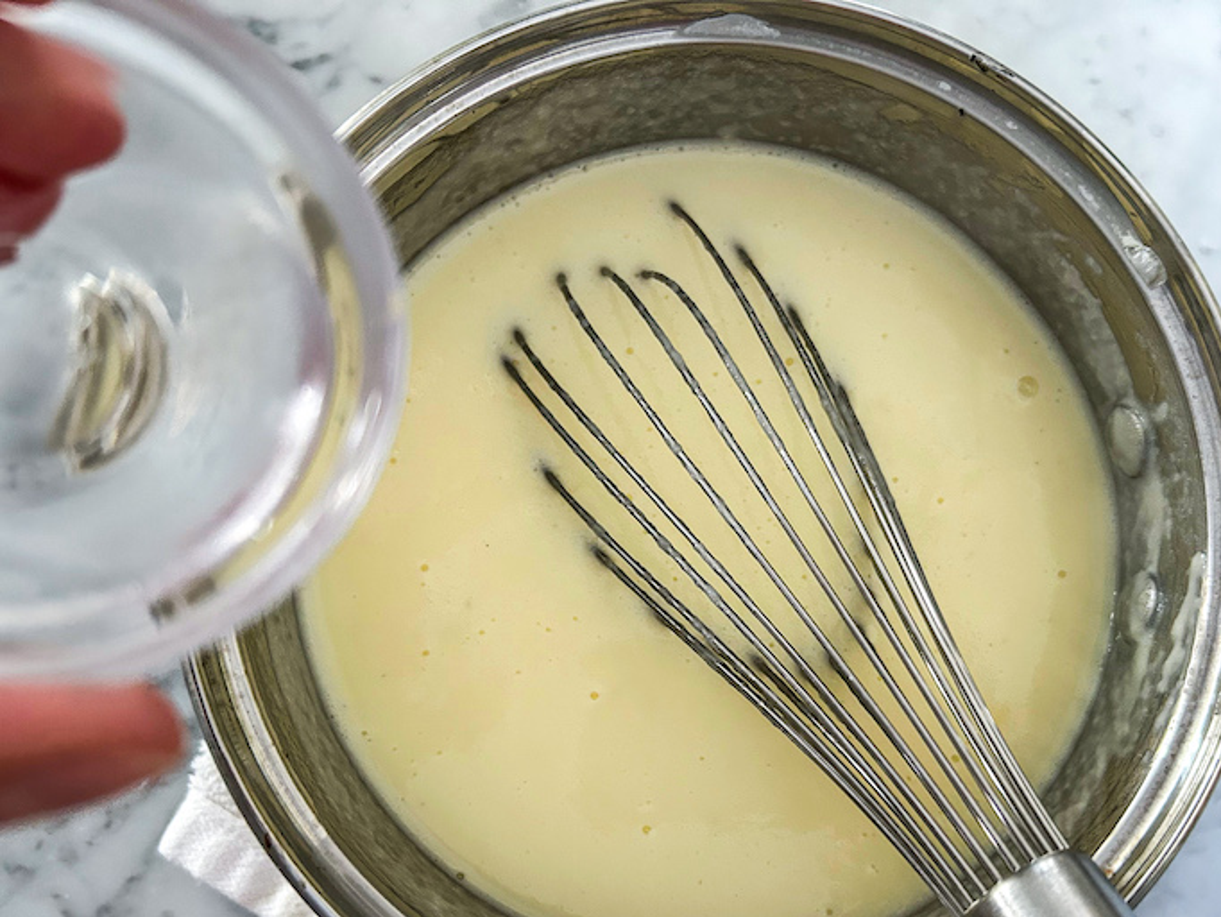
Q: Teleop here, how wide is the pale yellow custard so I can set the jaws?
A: 17 cm
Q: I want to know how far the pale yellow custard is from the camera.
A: 39 cm
